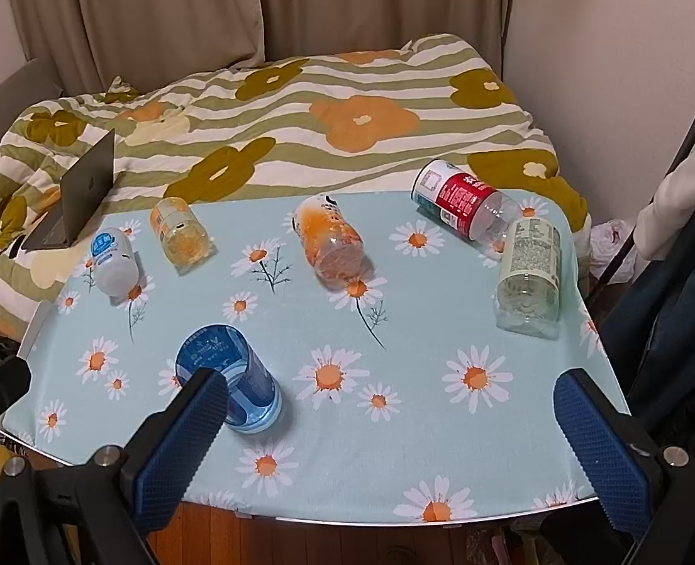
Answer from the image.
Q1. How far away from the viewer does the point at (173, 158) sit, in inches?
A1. roughly 39.4 inches

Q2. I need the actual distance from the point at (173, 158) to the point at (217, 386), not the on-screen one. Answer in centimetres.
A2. roughly 107.8 centimetres

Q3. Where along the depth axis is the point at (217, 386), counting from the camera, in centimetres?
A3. roughly 10.9 centimetres

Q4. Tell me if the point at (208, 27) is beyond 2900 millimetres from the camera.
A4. nope

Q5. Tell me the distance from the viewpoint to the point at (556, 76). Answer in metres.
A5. roughly 0.922 metres

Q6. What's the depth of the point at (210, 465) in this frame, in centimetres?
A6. roughly 30.8 centimetres

